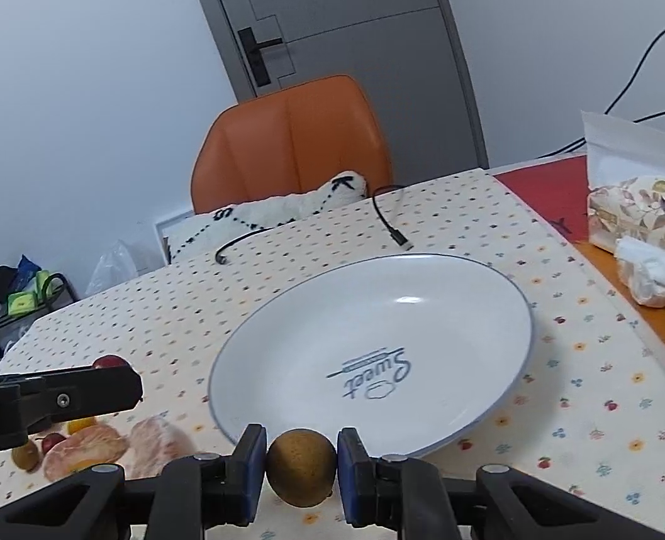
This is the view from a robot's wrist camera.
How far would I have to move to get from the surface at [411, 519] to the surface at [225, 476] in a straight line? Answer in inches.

About 1.7 in.

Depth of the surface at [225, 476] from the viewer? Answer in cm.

About 9.2 cm.

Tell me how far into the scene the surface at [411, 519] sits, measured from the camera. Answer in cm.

About 6.8 cm.

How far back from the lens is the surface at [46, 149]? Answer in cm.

About 166.4 cm.

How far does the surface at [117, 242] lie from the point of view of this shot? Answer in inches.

About 67.5 in.

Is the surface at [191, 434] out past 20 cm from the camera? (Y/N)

Y.

